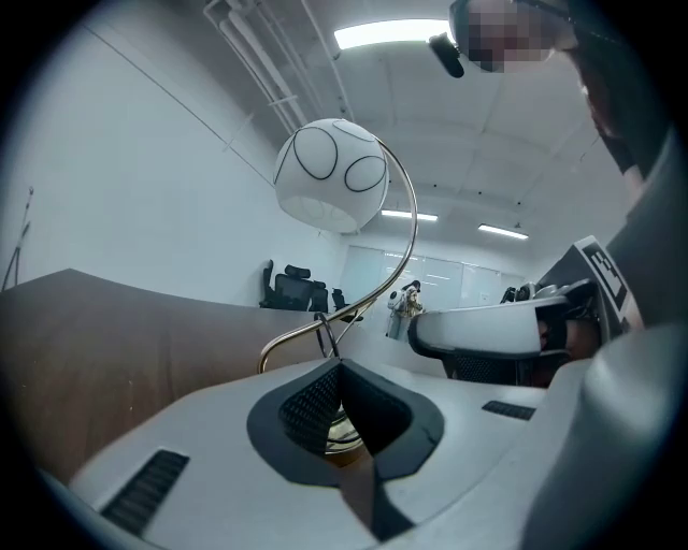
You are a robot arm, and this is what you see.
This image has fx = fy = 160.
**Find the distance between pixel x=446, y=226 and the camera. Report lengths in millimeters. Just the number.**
3821

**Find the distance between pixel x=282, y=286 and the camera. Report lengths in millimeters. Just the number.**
1919

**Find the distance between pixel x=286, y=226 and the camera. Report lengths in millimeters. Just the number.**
2429

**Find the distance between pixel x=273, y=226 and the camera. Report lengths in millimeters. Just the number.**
2169

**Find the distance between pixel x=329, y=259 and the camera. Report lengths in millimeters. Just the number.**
4118

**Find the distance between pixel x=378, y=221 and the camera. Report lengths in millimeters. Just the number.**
4405

